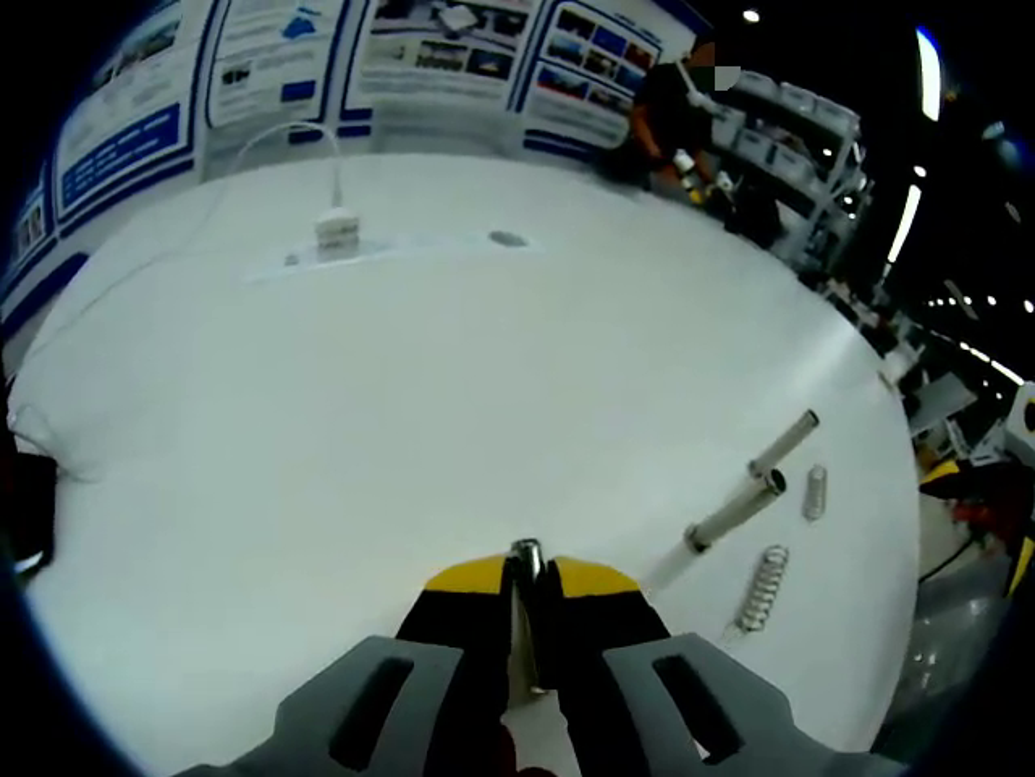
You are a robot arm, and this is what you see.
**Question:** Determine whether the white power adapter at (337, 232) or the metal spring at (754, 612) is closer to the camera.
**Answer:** The metal spring

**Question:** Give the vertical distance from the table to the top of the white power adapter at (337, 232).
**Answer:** 1.7 inches

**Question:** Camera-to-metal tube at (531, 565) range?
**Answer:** 4.3 inches

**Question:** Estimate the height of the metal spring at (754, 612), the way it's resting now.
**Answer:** 0.6 inches

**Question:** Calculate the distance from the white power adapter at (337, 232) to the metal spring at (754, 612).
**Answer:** 14.1 inches

